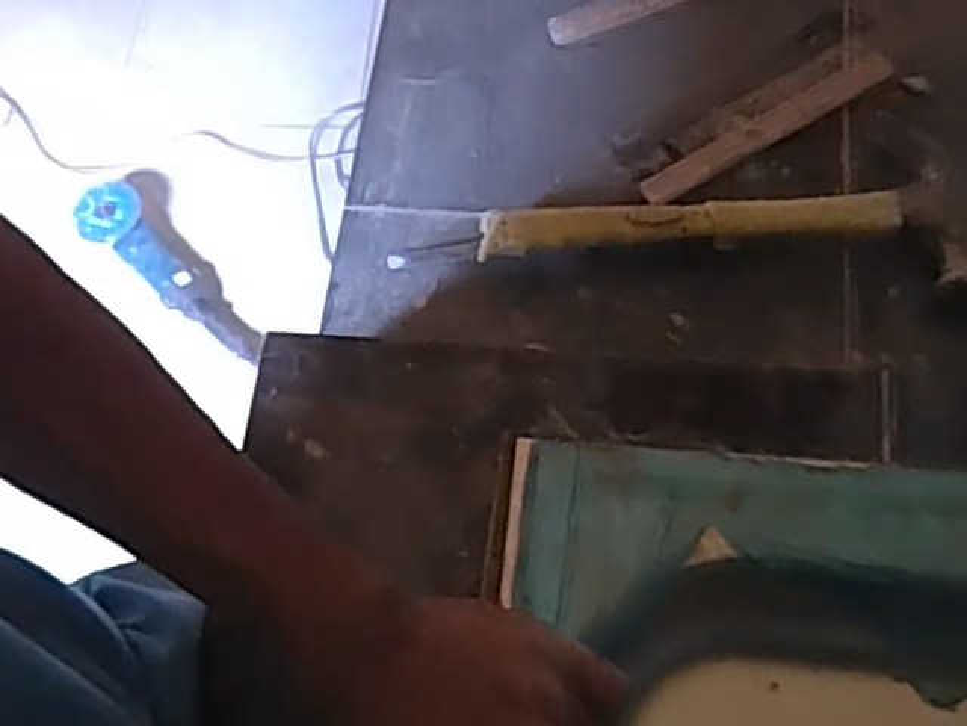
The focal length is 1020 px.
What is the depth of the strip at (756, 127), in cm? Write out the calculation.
Edge pixels: (646, 202), (882, 54)
Real span ≈ 16.6 cm
Apparent span = √((882 − 646)² + (202 − 54)²) = 279 px
Depth = focal length × real span ÷ apparent span = 1020 × 16.6 ÷ 279 = 60.7 cm
